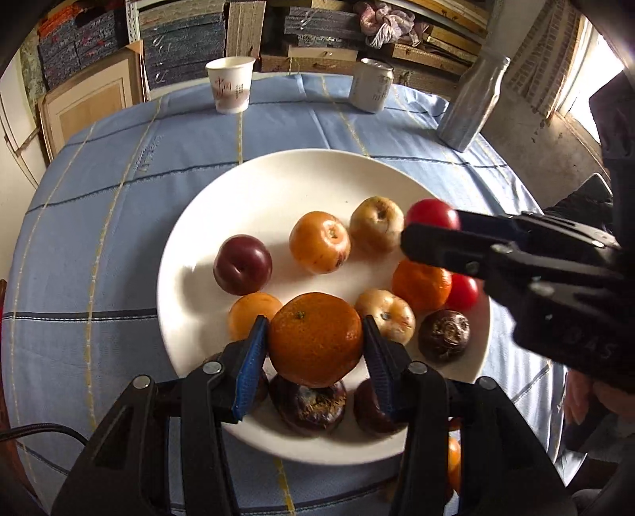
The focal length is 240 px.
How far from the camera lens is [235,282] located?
5.70 inches

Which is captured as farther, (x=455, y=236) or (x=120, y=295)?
(x=120, y=295)

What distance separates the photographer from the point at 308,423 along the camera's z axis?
0.115 m

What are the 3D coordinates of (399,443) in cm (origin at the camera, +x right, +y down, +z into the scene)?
(5.1, 10.8, 10.9)

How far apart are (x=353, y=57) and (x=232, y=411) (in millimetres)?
1377

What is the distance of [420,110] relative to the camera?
40.4cm

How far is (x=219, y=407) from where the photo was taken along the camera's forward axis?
0.061 metres

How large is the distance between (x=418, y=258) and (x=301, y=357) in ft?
0.221

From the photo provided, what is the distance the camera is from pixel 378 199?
183 mm

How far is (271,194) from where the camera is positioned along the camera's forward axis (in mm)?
213

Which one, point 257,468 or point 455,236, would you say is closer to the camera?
point 455,236

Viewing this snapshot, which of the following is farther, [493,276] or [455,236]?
[455,236]

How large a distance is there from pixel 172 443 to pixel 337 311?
0.510 ft

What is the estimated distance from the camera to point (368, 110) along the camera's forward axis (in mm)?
348

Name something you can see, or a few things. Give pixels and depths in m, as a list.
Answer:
- drink can (370, 85): 0.308 m
- dark plum (242, 264): 0.145 m
- tomato (432, 212): 0.109 m
- paper cup (230, 85): 0.263 m
- orange mandarin (316, 337): 0.098 m
- white plate (246, 191): 0.201 m

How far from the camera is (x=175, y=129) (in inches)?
10.97

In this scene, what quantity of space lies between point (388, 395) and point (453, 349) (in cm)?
10.8

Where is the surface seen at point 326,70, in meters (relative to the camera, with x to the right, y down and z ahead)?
(0.063, -0.952, 0.940)
